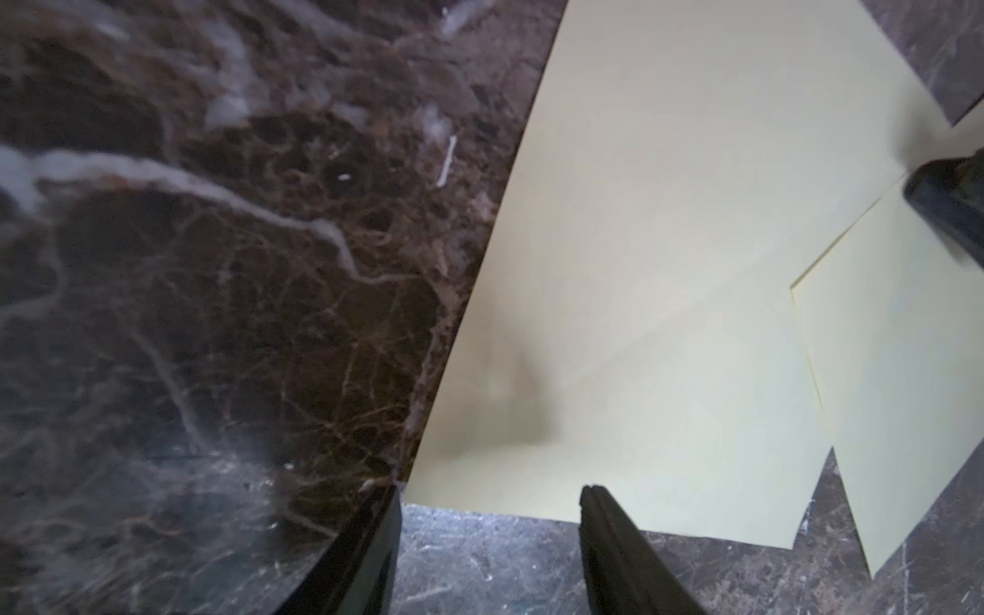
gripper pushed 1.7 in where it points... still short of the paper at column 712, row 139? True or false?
True.
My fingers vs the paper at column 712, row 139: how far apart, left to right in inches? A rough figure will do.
Right: 3 in.
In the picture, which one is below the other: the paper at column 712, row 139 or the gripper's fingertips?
The gripper's fingertips.
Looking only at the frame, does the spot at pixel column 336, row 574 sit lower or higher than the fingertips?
Lower.
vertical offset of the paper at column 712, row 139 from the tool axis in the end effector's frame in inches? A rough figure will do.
Up: 3 in.
